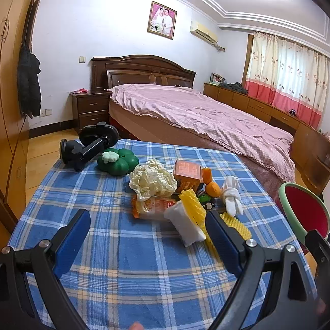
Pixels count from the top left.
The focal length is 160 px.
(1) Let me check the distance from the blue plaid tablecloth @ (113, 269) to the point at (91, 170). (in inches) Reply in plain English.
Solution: Straight line: 9.0 inches.
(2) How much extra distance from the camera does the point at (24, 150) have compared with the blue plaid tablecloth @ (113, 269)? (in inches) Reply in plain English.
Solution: by 32.4 inches
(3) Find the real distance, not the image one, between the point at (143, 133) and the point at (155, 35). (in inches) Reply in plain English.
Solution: approx 74.6 inches
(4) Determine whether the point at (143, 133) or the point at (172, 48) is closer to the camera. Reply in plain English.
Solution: The point at (143, 133) is the nearer one.
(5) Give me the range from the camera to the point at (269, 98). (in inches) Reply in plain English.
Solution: 97.4 inches, roughly.
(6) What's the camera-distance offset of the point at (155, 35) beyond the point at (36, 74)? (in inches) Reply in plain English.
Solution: Estimated 40.6 inches.
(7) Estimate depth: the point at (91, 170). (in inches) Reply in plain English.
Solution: It's 12.9 inches away.
